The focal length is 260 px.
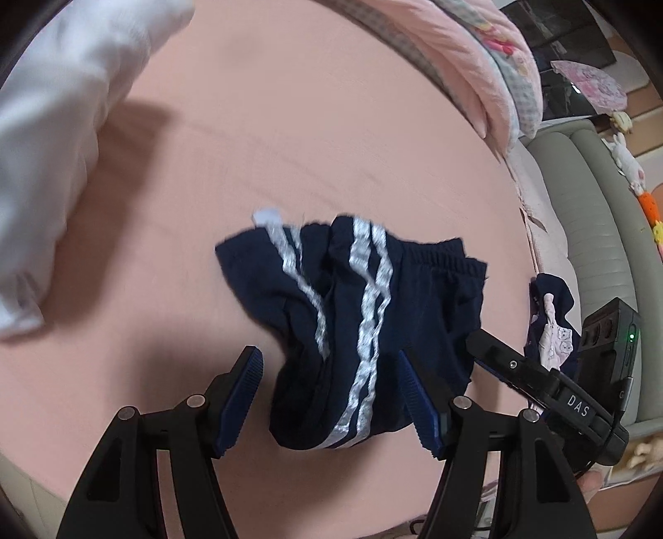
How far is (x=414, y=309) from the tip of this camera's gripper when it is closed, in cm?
5.6

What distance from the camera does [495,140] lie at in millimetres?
518

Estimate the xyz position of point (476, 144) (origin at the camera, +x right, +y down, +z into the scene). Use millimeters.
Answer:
(345, -322, 459)

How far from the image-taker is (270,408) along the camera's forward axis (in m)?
0.117

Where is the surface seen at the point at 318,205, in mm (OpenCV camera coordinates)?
(-7, -51, 165)

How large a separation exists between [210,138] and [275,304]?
0.378 feet

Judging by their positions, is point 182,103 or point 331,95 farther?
point 331,95

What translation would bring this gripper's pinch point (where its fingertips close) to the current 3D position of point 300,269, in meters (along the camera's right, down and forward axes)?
(-0.014, -0.042, 0.003)

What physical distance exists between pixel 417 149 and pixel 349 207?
6.70 inches

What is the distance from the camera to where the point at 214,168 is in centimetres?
13.1

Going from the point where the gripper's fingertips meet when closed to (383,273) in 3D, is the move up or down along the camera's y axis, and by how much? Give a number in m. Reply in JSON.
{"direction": "up", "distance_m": 0.040}

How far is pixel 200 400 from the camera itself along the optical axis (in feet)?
0.223

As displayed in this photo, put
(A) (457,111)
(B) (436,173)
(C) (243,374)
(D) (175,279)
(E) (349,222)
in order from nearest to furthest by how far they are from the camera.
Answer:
(C) (243,374) → (D) (175,279) → (E) (349,222) → (B) (436,173) → (A) (457,111)

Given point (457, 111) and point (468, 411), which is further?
point (457, 111)

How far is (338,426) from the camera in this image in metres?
0.103

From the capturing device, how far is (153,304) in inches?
3.91

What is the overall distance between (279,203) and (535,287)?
0.558 meters

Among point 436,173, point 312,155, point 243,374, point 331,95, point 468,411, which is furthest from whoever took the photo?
point 436,173

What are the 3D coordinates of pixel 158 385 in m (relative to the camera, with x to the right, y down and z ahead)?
(-0.078, 0.047, 0.091)

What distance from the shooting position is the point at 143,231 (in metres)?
0.102

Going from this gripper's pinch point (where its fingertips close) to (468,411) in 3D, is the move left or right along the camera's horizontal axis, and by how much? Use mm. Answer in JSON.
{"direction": "right", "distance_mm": 44}

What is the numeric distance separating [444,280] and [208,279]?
0.484ft

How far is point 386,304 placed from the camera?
0.136 m

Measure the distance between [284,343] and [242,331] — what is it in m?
0.024

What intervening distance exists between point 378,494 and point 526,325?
412 mm

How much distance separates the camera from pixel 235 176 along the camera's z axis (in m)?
0.137

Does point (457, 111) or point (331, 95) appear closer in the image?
point (331, 95)
